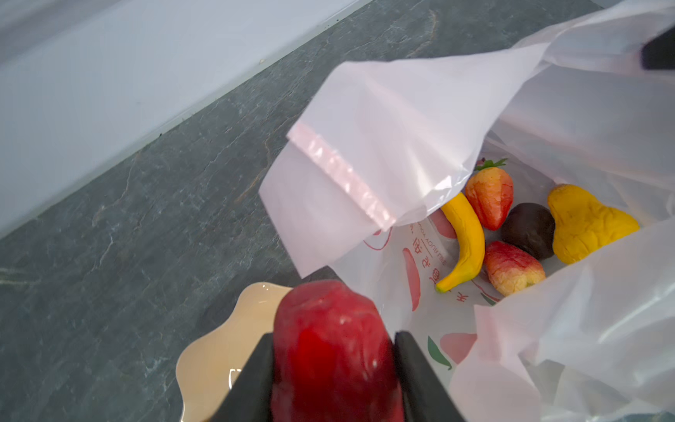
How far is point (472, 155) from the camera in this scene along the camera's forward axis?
86 mm

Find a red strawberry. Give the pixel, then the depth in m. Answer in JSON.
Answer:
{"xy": [333, 355], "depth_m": 0.082}

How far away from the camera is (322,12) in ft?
1.67

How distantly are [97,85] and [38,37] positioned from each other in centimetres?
7.2

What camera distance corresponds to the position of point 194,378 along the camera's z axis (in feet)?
0.92

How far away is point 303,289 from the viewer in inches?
3.70

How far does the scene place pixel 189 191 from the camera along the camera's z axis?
0.41 metres

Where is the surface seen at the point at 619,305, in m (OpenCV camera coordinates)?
(0.136, 0.042, 0.131)

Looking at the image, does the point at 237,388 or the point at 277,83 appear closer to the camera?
the point at 237,388

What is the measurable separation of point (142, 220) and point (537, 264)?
1.776 feet

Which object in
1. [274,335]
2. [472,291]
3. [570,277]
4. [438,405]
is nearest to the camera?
[438,405]

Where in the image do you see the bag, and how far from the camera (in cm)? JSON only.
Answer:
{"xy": [399, 132], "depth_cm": 8.4}

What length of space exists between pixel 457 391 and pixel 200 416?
263 mm

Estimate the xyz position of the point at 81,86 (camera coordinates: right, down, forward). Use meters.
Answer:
(-0.374, -0.171, 0.362)

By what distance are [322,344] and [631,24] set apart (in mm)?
220

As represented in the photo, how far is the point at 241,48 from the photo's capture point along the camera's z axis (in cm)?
46.6

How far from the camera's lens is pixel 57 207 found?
42.5 centimetres

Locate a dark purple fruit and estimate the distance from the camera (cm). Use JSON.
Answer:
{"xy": [527, 230], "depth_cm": 30.9}

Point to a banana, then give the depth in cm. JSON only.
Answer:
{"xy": [465, 241], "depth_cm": 33.3}

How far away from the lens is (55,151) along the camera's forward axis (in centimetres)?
39.2

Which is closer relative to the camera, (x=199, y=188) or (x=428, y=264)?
(x=428, y=264)
